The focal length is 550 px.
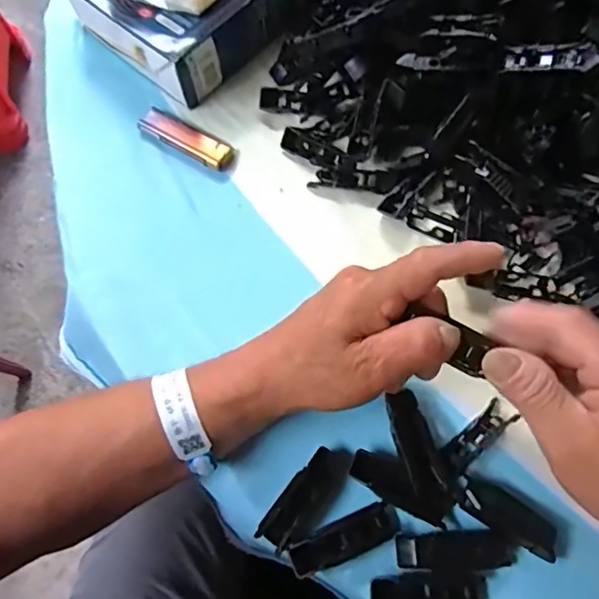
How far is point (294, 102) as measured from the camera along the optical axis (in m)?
0.45

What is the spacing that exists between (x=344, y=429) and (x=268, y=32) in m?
0.34

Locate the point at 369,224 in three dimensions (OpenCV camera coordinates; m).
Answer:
(0.053, -0.057, 0.415)

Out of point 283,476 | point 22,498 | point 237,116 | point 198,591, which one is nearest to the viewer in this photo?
point 22,498

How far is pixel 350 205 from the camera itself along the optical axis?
1.381ft

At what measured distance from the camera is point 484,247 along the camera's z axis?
0.972ft

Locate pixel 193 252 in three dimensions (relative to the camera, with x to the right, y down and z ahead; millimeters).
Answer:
(-81, -36, 418)

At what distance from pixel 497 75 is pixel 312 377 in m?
0.28

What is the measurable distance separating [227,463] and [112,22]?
1.171ft

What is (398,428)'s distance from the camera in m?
0.35

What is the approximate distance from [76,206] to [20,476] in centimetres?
21.3

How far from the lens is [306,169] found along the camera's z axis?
1.421ft

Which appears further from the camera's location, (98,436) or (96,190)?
(96,190)

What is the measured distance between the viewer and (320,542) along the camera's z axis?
0.33m

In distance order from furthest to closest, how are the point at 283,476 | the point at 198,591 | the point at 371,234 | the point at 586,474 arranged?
the point at 198,591 → the point at 371,234 → the point at 283,476 → the point at 586,474

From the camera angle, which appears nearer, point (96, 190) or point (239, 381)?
point (239, 381)

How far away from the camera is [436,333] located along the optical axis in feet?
0.95

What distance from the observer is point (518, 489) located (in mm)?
352

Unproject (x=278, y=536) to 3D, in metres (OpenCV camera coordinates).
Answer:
(-0.013, 0.144, 0.334)

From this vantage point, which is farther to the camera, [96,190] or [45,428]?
[96,190]

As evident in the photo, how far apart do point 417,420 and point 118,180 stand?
0.29m

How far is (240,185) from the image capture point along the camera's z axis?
43.4cm

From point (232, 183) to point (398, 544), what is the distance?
0.29 meters
